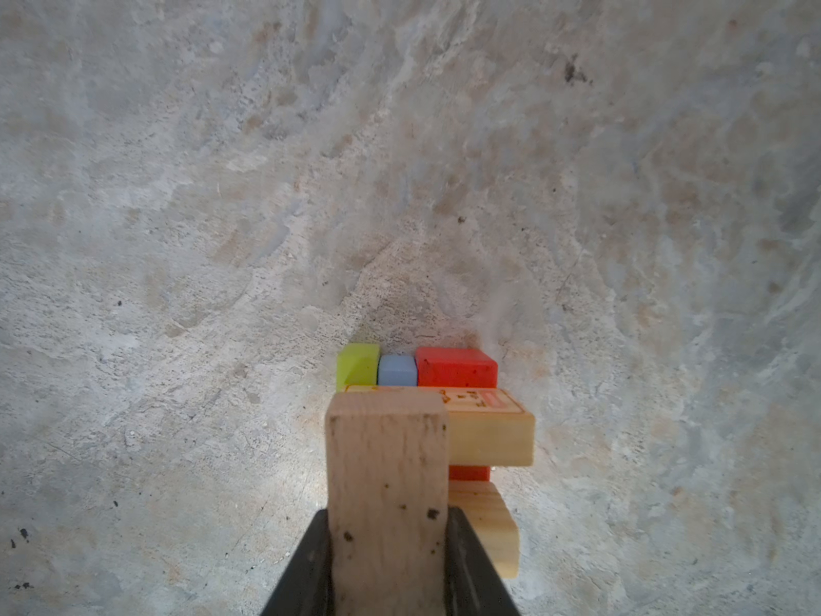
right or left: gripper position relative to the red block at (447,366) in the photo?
Left
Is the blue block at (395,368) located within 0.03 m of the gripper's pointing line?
Yes
